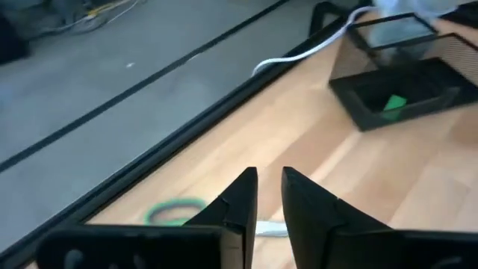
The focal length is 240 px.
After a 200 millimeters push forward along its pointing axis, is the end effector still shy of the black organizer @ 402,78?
yes
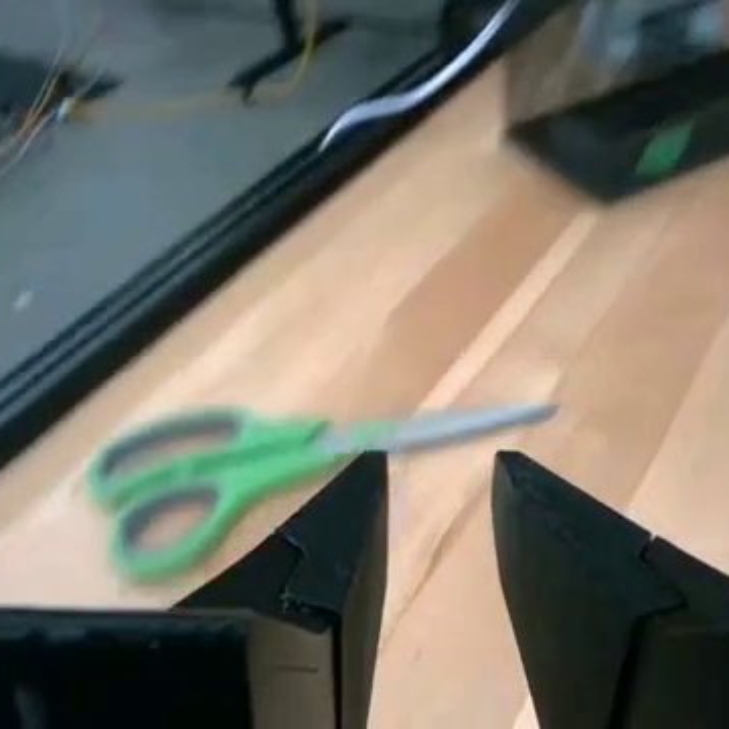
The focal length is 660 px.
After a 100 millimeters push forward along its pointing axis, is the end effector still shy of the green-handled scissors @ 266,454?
yes
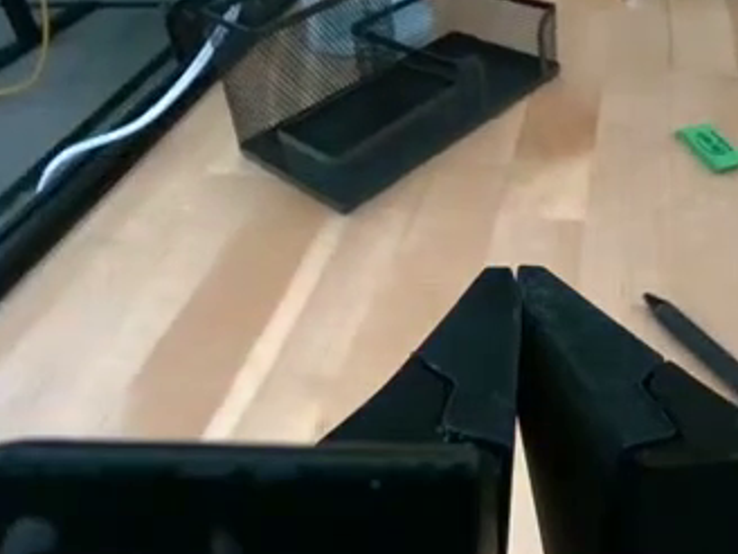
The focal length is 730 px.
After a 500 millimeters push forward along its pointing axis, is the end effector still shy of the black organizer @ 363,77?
no
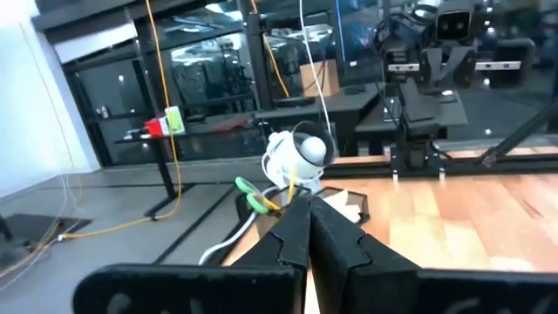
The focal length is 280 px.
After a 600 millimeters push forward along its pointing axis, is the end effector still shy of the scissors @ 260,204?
no
